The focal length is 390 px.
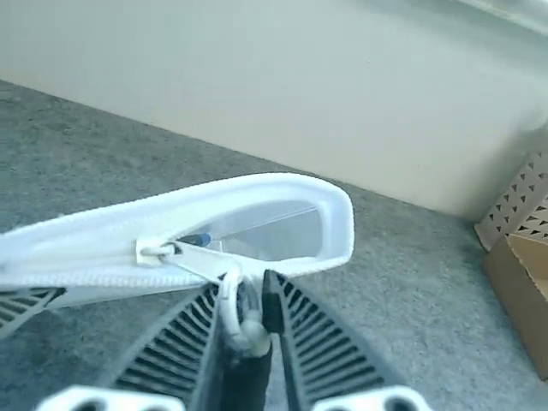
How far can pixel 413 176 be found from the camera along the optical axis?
0.592m

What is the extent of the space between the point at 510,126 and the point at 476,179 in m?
0.090

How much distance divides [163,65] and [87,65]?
0.099 meters

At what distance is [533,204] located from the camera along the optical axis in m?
0.534

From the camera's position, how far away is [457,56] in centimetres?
48.9

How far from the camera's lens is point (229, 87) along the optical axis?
521mm

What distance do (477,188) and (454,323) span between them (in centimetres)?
26.2

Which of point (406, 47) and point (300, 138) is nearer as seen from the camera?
point (406, 47)

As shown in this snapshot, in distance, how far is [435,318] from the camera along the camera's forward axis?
0.418 m

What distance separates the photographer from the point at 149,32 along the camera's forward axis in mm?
485

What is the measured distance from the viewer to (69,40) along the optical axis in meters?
0.491

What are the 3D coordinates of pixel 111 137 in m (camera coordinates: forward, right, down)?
(0.485, -0.215, -0.086)

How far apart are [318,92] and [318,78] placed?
0.018 metres

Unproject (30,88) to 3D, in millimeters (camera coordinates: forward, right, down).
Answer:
(522, -343, -159)

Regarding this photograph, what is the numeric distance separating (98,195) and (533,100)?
551 mm

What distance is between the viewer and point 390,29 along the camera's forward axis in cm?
47.4

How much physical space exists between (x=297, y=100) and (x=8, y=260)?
0.442 m

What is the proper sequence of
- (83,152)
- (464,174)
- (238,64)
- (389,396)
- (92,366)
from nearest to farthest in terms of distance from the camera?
1. (389,396)
2. (92,366)
3. (83,152)
4. (238,64)
5. (464,174)

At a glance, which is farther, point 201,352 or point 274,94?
point 274,94

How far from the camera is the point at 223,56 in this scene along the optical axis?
498 millimetres

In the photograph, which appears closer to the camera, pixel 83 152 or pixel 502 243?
pixel 83 152

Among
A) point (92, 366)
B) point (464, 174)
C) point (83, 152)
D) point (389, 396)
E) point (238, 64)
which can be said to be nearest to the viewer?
point (389, 396)

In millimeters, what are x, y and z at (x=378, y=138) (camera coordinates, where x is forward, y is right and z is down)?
(557, 136, -98)
